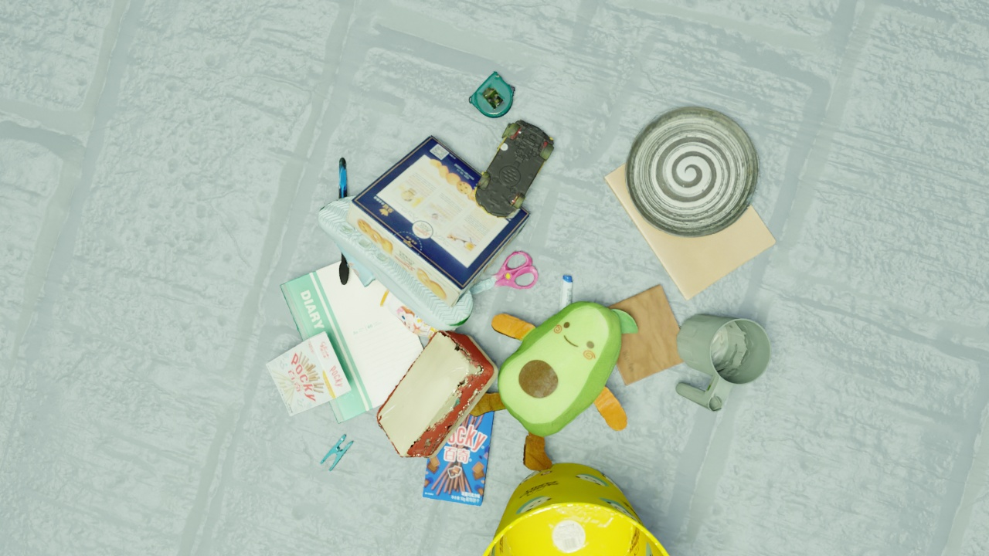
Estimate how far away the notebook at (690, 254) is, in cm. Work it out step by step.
Opposite edges: (624, 164), (707, 288)
Actual size across the view ≈ 20.5 cm
Size in pixels = √((707 - 624)² + (288 - 164)²) = 149 px
Focal length ≈ 710 px
Distance from the camera = focal length × actual size / size in pixels = 710 × 20.5 / 149 = 97.7 cm
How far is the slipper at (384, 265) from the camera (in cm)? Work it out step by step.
Opposite edges: (319, 210), (463, 323)
Actual size across the view ≈ 24.5 cm
Size in pixels = √((463 - 319)² + (323 - 210)²) = 183 px
Distance from the camera = focal length × actual size / size in pixels = 710 × 24.5 / 183 = 95.1 cm
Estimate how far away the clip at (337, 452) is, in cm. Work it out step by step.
Opposite edges: (346, 434), (322, 464)
Actual size across the view ≈ 5.6 cm
Size in pixels = √((346 - 322)² + (464 - 434)²) = 38 px
Distance from the camera = focal length × actual size / size in pixels = 710 × 5.6 / 38 = 104.6 cm
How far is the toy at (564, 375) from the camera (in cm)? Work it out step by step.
Opposite edges: (551, 316), (550, 467)
Actual size across the view ≈ 20.0 cm
Size in pixels = √((551 - 550)² + (467 - 316)²) = 151 px
Distance from the camera = focal length × actual size / size in pixels = 710 × 20.0 / 151 = 94.0 cm
